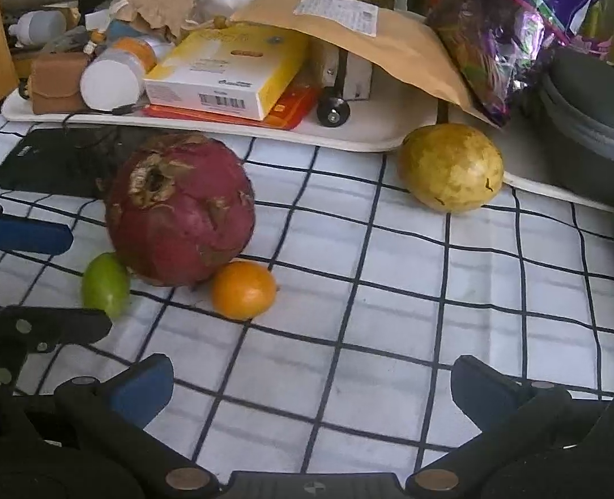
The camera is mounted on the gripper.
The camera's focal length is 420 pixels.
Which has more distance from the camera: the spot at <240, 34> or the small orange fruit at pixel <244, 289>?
the spot at <240, 34>
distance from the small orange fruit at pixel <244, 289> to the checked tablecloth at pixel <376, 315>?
6.7 cm
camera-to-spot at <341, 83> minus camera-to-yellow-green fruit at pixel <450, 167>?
9.8 cm
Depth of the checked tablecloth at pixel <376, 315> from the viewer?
20.9 cm
